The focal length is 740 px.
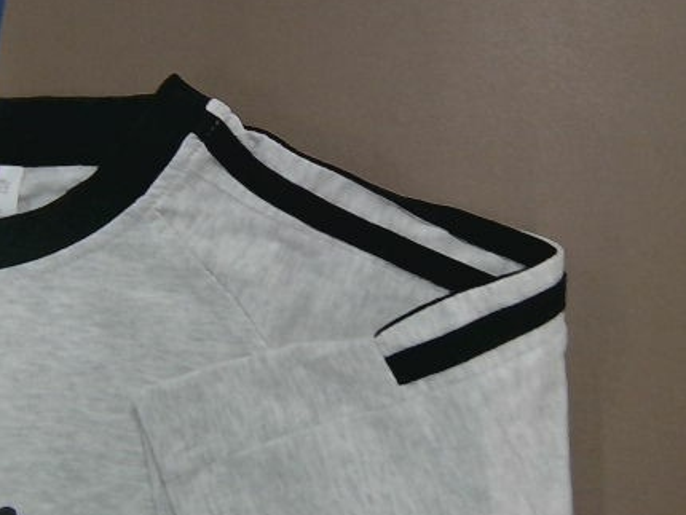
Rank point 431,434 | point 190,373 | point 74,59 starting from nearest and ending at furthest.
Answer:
1. point 431,434
2. point 190,373
3. point 74,59

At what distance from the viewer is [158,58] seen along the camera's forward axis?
0.988 feet

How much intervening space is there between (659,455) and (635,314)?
2.01 inches

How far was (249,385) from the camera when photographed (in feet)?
0.902

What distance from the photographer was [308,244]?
28.2 centimetres

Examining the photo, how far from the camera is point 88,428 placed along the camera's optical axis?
0.277 meters

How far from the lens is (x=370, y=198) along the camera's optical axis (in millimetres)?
282

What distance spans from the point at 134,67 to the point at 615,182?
199 millimetres

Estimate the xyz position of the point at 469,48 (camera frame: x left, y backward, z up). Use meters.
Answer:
(-0.052, -0.299, 0.085)

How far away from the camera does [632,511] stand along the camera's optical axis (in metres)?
0.271

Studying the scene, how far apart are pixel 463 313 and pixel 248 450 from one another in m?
0.094

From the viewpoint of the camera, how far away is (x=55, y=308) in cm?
28.4

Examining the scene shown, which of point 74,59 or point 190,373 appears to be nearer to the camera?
point 190,373

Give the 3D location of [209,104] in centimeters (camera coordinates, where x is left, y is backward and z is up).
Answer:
(5.2, -28.4, 6.0)

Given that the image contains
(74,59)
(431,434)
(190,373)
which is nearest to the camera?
(431,434)

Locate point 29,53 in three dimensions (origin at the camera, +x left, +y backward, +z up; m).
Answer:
(0.131, -0.302, 0.086)

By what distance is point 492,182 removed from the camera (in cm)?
29.0

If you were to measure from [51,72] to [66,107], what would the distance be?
0.018 metres

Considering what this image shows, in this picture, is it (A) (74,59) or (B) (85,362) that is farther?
(A) (74,59)

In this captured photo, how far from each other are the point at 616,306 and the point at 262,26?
179 millimetres

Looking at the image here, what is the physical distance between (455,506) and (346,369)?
0.192ft

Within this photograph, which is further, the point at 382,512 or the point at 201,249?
the point at 201,249

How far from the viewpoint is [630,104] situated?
294 millimetres
